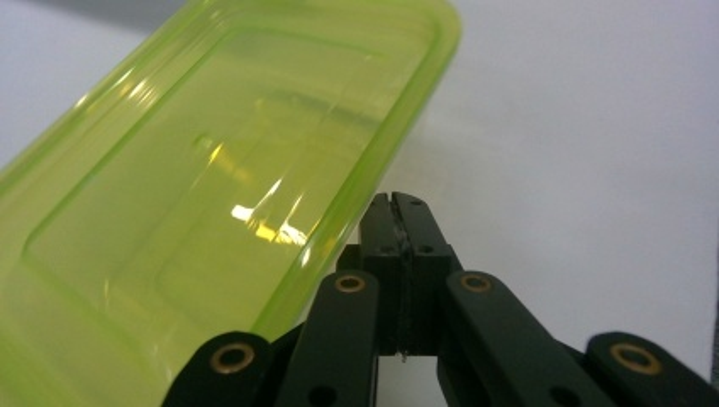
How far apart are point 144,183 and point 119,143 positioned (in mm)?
31

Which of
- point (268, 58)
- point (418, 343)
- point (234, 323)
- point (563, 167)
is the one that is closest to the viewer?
point (418, 343)

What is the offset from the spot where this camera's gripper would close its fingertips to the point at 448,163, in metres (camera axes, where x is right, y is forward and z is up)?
(0.030, 0.047, 0.024)

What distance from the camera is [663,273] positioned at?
13.0 cm

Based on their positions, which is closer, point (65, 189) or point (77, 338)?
point (77, 338)

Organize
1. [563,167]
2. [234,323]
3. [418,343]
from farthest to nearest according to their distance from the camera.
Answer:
[563,167]
[234,323]
[418,343]

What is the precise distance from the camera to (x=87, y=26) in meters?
0.236

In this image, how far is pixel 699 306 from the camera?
0.405 feet

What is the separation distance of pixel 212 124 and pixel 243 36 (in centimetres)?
5.8

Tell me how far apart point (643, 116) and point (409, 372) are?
149 millimetres

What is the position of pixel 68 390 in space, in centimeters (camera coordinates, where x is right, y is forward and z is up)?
(-9.4, 11.8, -6.1)

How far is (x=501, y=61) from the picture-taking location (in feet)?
0.603

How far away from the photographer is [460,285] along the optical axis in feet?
0.228

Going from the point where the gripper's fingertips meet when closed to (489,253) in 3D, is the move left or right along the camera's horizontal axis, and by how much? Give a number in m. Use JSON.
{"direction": "right", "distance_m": 0.040}

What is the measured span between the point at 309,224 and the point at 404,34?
11.5 cm

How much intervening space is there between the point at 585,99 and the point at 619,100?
0.047ft

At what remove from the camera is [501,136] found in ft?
0.538

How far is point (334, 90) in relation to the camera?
179mm

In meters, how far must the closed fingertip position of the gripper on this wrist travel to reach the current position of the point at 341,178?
0.050

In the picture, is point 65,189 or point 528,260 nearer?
point 528,260

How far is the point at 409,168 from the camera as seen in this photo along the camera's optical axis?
0.160 meters

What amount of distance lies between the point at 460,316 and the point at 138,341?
116 mm

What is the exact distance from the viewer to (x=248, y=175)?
165 millimetres

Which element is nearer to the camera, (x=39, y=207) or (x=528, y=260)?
(x=528, y=260)

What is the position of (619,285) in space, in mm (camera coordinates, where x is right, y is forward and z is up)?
(92, 129, -29)

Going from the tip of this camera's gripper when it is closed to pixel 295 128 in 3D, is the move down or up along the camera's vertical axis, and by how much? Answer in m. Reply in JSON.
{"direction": "up", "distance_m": 0.042}

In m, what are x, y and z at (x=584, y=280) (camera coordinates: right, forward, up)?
(0.081, 0.131, -0.028)
